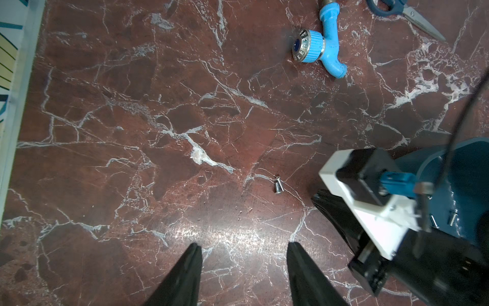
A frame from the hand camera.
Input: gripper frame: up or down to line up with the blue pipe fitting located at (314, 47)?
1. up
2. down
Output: 1
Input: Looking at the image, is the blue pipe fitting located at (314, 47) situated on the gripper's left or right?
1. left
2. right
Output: 2
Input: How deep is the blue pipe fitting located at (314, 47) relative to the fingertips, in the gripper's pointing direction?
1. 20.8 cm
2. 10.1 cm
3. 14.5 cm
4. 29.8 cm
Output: 1
